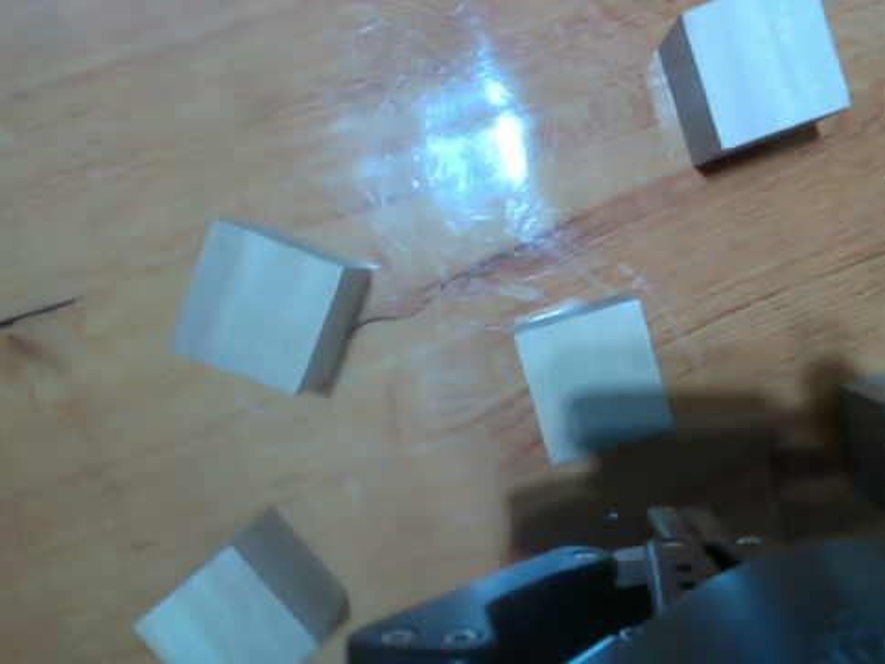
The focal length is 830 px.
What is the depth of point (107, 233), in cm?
41.2
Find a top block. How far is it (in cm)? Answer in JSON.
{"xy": [747, 52], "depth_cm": 35.6}
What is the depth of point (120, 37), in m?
0.404
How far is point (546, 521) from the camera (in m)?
0.432
